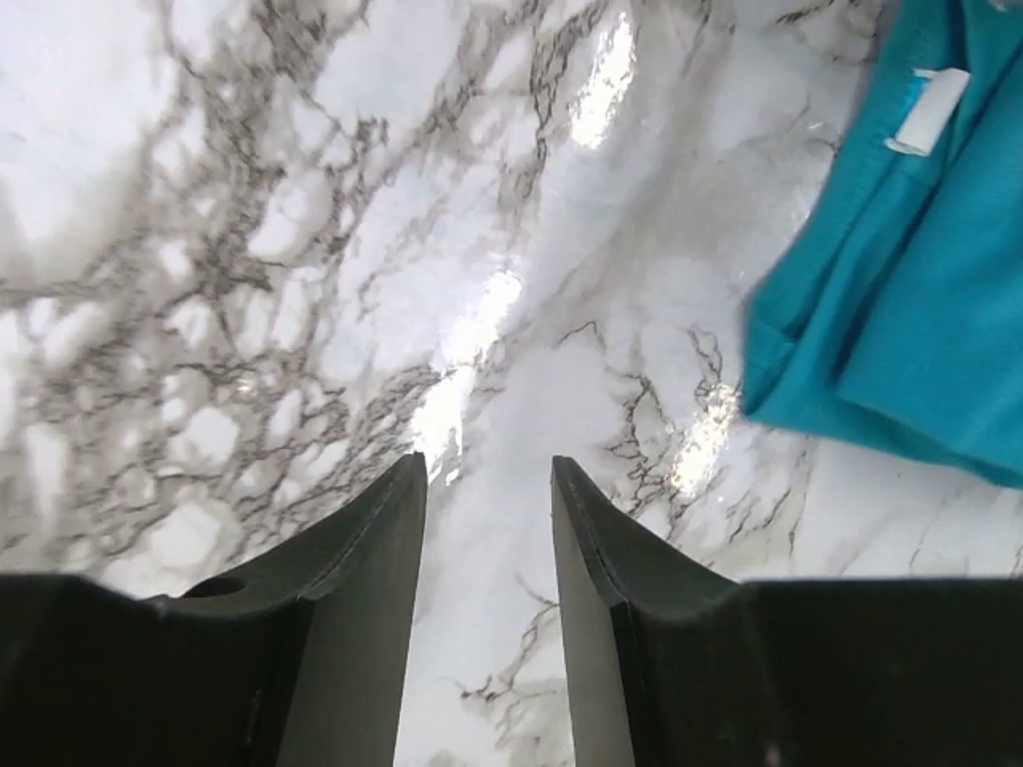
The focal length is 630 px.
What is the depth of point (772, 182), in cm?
21.6
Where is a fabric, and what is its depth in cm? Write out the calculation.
Position in the image: (886, 336)
Edge pixels: (883, 48), (883, 449)
Size in the image = 449 − 48 = 401 px
Real size ≈ 13.5 cm
Depth = focal length × real size ÷ size in the image = 630 × 13.5 ÷ 401 = 21.2 cm
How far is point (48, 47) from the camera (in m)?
0.23
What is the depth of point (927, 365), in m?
0.19
